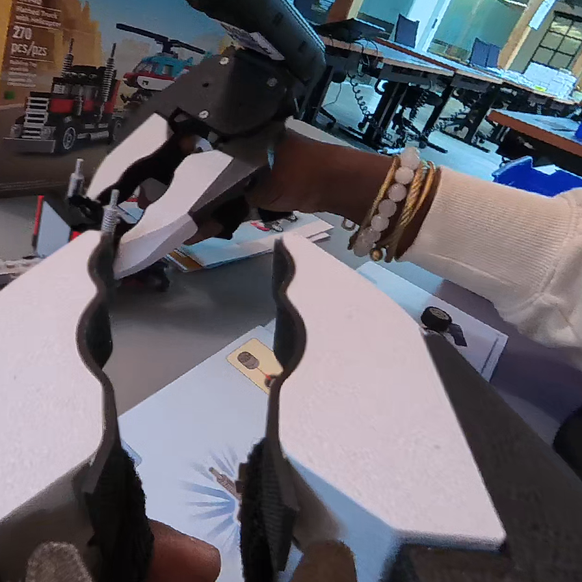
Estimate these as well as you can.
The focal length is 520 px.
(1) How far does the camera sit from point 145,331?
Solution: Estimated at 28.3 cm.
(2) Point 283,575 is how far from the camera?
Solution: 18.9 cm from the camera.
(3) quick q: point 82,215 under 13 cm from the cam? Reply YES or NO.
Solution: NO
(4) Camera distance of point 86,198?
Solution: That's 27.2 cm.
